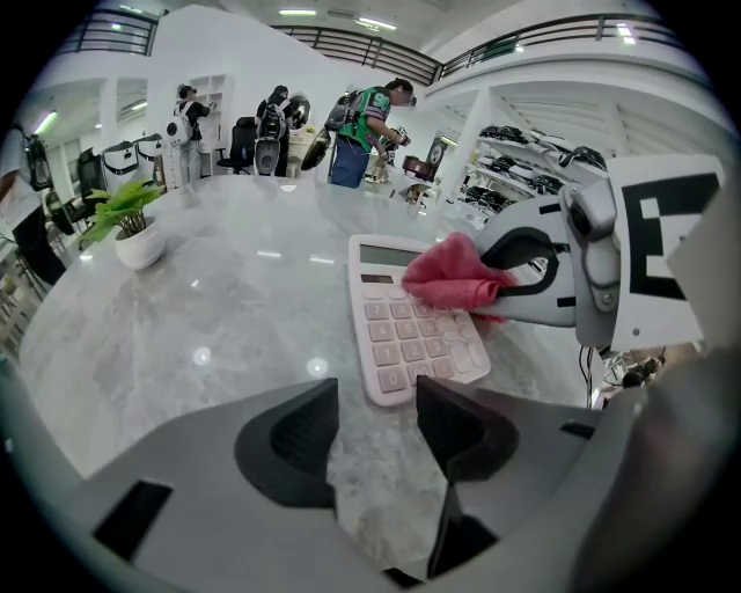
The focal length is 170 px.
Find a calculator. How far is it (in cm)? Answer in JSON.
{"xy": [405, 337], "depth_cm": 12.7}
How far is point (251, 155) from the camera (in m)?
2.032
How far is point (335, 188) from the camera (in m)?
0.463
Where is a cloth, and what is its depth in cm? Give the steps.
Position in the image: (450, 279)
Edge pixels: (434, 308), (478, 255)
Apparent size = sqrt((478 - 434)**2 + (308 - 255)**2) = 69 px
Real size ~ 5.4 cm
Depth = focal length * real size / apparent size = 170 * 5.4 / 69 = 13.3 cm
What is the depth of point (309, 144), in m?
2.158
